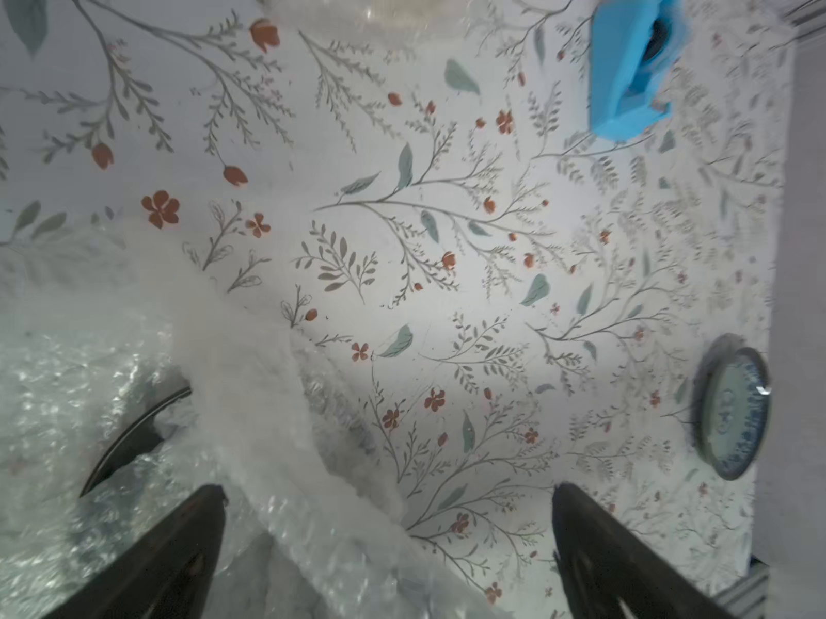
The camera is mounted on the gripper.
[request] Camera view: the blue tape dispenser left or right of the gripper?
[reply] Right.
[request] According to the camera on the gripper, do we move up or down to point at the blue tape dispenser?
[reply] Up.
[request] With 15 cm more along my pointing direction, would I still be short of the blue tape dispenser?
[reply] Yes.
